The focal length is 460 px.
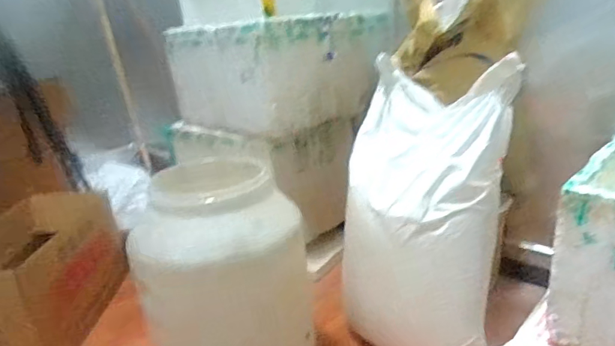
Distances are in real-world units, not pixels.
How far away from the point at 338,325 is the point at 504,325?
0.648 meters

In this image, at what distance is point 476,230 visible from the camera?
3.427 feet

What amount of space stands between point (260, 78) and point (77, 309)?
91.5 cm

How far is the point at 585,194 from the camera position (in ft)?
2.979

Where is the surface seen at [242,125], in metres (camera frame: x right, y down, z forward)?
(-0.231, -0.170, 1.726)

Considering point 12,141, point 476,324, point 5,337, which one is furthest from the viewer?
point 12,141

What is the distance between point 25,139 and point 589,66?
203.7 cm

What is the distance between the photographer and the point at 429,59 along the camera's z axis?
1.309m

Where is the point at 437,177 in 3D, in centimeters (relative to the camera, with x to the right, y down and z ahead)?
(30.2, 1.1, 105.5)

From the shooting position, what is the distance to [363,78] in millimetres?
1728

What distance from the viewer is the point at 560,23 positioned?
53.75 inches

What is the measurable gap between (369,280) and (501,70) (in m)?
0.613

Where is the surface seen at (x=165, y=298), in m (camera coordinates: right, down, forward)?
(-0.309, 0.277, 1.038)

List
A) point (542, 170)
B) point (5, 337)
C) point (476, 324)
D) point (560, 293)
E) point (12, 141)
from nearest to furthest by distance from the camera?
point (560, 293) → point (476, 324) → point (5, 337) → point (542, 170) → point (12, 141)

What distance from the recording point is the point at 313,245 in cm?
172.4

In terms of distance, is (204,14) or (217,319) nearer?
(217,319)

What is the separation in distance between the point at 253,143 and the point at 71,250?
0.671 m

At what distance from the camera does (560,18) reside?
136.0 cm

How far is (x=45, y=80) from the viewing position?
2.590 metres

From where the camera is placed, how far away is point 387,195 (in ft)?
3.640

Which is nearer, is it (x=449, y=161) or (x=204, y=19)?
(x=449, y=161)

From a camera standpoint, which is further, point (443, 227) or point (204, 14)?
point (204, 14)

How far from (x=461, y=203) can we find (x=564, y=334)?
385 millimetres
